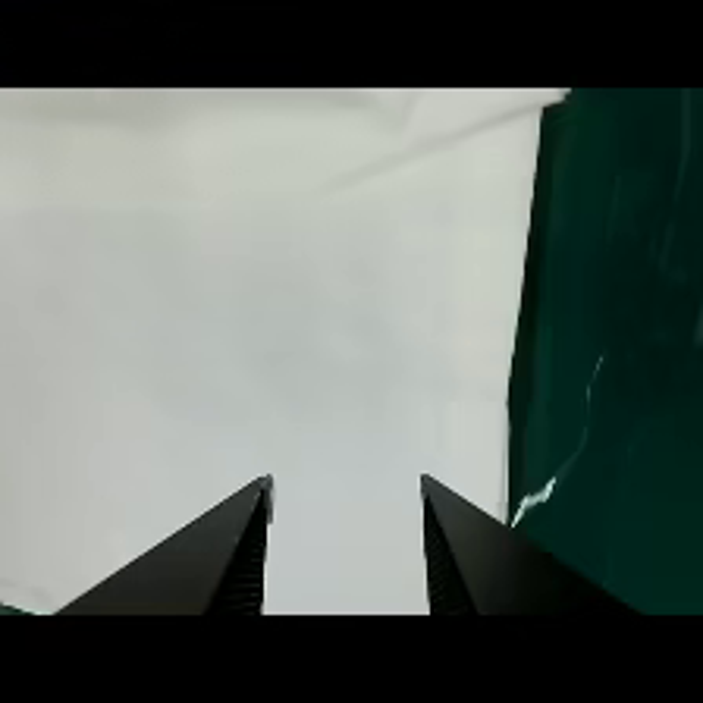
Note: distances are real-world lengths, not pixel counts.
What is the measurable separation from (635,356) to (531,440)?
0.047 metres

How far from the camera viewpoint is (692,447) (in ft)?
0.813

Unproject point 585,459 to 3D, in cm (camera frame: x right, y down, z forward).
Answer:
(10.2, 2.5, 26.2)

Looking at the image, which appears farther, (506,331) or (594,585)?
(506,331)

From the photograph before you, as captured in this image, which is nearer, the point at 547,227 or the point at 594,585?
the point at 594,585

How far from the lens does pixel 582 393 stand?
0.255 meters

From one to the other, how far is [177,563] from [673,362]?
0.631ft

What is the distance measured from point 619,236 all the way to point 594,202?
14 millimetres

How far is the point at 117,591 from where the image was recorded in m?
0.109

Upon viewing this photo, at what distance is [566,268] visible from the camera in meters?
0.243

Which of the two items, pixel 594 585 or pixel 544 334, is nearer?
pixel 594 585

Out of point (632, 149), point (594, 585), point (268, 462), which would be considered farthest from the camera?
point (268, 462)

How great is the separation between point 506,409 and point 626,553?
0.231 ft

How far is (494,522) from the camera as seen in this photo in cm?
14.3

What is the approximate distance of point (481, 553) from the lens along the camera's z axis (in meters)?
0.131

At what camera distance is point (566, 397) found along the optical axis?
257 millimetres

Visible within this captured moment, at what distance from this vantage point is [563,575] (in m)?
0.119

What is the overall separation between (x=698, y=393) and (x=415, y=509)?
4.41 inches

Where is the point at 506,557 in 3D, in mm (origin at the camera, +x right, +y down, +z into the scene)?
(35, 29, 126)

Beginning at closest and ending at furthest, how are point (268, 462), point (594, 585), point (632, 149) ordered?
point (594, 585), point (632, 149), point (268, 462)

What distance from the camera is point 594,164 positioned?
231mm

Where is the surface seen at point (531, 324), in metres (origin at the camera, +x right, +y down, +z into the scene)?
(0.080, -0.023, 0.253)
